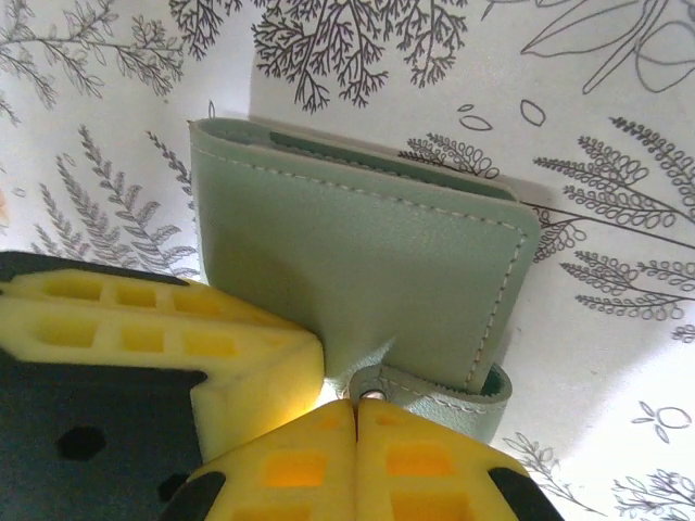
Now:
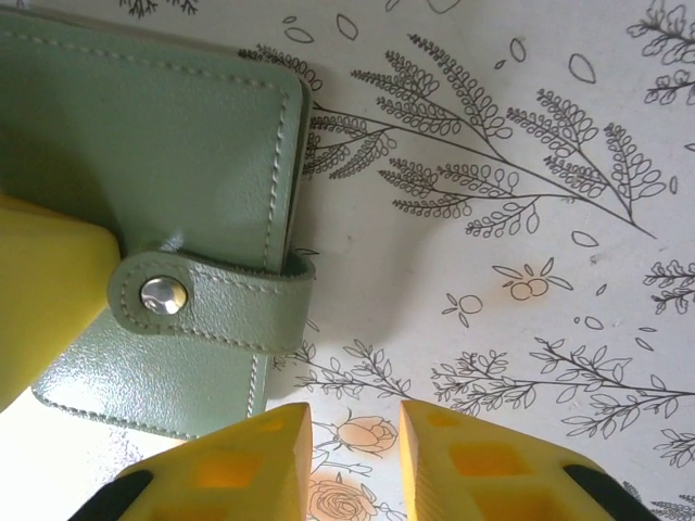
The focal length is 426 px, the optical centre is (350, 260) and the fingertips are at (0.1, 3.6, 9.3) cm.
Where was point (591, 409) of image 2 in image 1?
out of view
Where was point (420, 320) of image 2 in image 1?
[603, 426]
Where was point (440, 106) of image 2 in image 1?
[647, 196]
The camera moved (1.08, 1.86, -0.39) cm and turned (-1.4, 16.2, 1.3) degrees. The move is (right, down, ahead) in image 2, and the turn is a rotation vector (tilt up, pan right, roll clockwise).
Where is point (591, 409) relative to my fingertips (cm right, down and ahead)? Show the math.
Match in image 1: out of view, so can't triangulate
Depth ~ 11.8 cm
Right of the camera = (x - centre x) * depth / focal length = (591 - 350) * 11.8 / 426 = 6.7 cm
Down from the camera = (y - centre y) * depth / focal length = (409 - 260) * 11.8 / 426 = 4.1 cm
From the fingertips = (right, down, depth) - fingertips = (6.7, 4.1, 11.8) - (0.1, 3.6, 9.3) = (6.6, 0.5, 2.5) cm
Between the fingers? no
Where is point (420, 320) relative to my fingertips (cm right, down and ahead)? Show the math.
Match in image 1: (603, 426)
Lens distortion: small
Corrected for the turn = (603, 426) rotated by (1.4, -16.2, -1.3) degrees = (462, 392)
Shift in y = 392 - 320 = 72 px
Pixels from centre = 392 - 260 = 132 px
Depth = (focal length * move down - pixels from centre * move ahead) / shift = (426 * 1.86 - 132 * (-0.39)) / 72 = (792.36 - (-51.48)) / 72 = 843.84 / 72 = 11.7 cm
Right of the camera = (x - centre x) * depth / focal length = (420 - 350) * 11.7 / 426 = 1.9 cm
Down from the camera = (y - centre y) * depth / focal length = (320 - 260) * 11.7 / 426 = 1.6 cm
From the fingertips = (right, down, depth) - fingertips = (1.9, 1.6, 11.7) - (0.1, 3.6, 9.3) = (1.8, -2.0, 2.4) cm
Between the fingers? no
